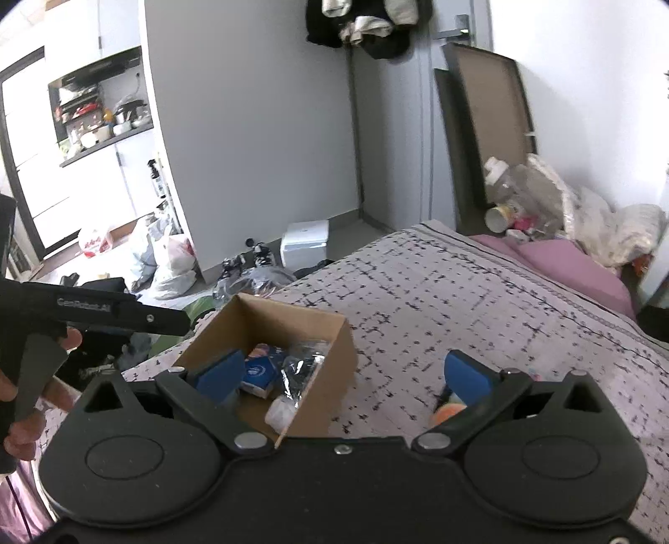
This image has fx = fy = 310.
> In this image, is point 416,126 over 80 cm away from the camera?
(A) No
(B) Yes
(B) Yes
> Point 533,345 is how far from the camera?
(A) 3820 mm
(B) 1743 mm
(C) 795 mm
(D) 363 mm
(D) 363 mm
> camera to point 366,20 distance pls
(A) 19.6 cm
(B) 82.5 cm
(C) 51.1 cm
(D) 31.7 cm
(B) 82.5 cm
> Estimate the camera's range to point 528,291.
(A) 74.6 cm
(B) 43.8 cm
(B) 43.8 cm
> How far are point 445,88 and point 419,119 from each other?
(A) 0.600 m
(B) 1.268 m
(A) 0.600 m
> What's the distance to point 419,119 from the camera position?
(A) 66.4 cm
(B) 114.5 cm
(B) 114.5 cm
